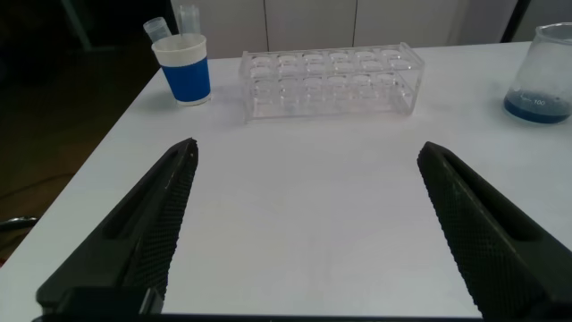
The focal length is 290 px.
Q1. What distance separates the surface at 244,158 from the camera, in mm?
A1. Roughly 354 millimetres from the viewpoint.

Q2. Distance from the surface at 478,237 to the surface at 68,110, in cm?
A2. Roughly 259.6 centimetres.

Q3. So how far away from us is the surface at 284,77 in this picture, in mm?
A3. I'd say 377 millimetres.

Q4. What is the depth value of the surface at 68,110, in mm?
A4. Around 2085 millimetres.

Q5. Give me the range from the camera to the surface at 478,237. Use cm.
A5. That's 8.2 centimetres.

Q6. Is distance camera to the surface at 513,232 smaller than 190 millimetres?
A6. Yes

